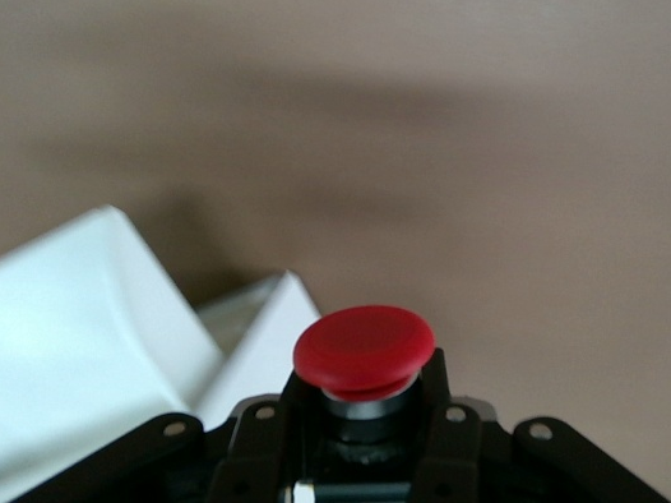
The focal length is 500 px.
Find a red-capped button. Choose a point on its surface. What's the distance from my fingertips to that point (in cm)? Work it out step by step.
Where the fingertips would meet: at (376, 378), depth: about 16.4 cm
Red-capped button: at (361, 352), depth: about 12.7 cm
Ahead = object depth - fingertip depth = 12.7 - 16.4 = -3.7 cm
Right of the fingertips: about -0.1 cm
Down from the fingertips: about -2.0 cm
Total distance = sqrt(ahead^2 + right^2 + down^2) = sqrt((-3.7)^2 + (-0.1)^2 + (-2.0)^2) = 4.2 cm
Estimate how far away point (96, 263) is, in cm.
34.2
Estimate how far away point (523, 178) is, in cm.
46.6
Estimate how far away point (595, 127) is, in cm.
44.5
